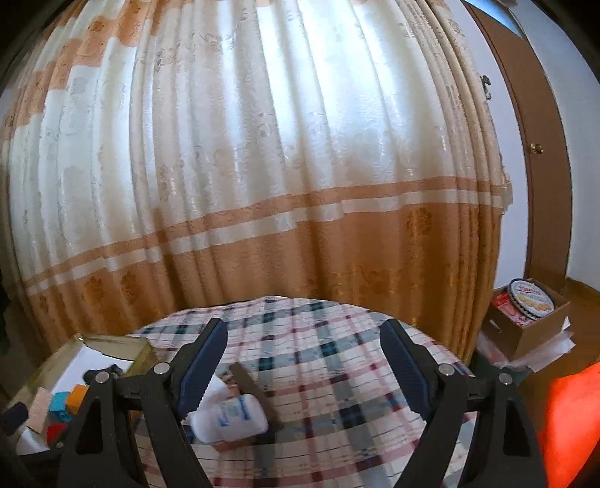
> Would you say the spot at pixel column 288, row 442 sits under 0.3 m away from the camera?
Yes.
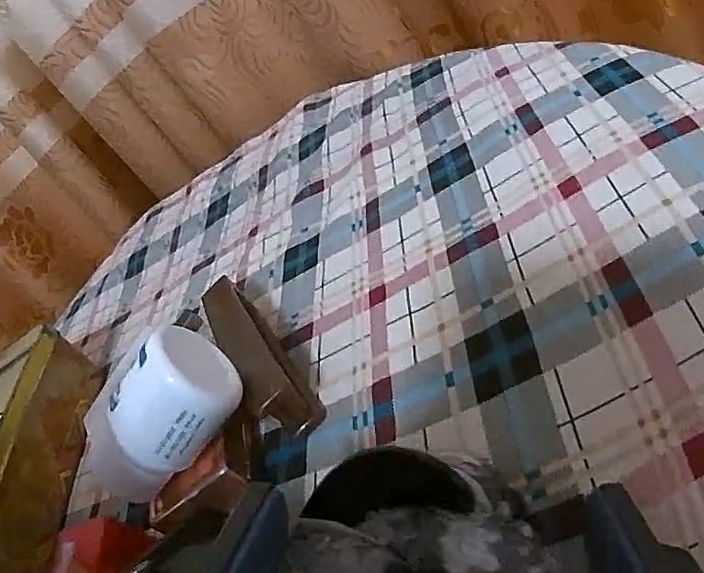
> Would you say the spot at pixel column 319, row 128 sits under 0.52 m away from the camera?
Yes.
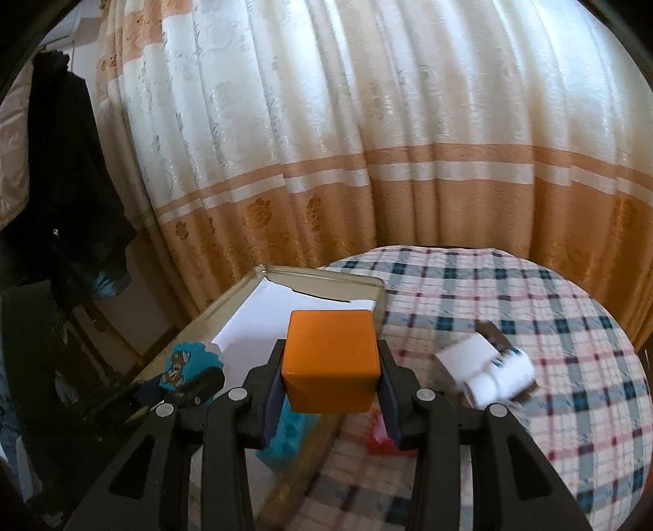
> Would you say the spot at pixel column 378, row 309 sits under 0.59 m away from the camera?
Yes.
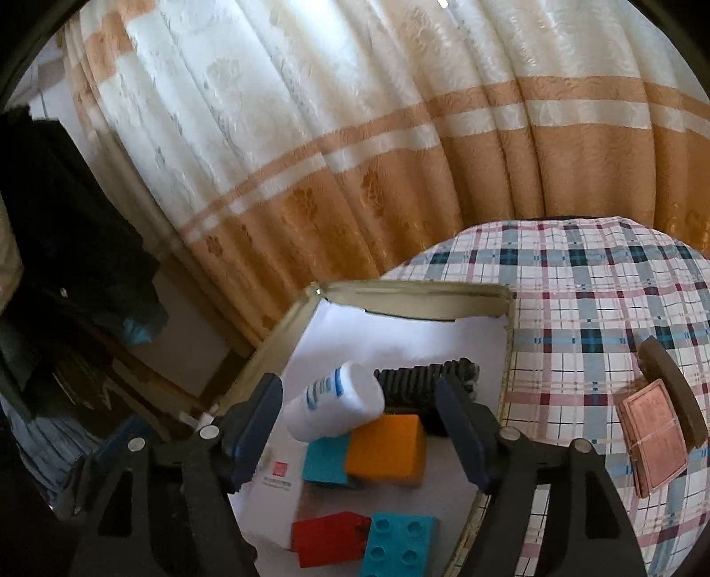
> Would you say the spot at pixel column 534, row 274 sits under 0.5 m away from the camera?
Yes.
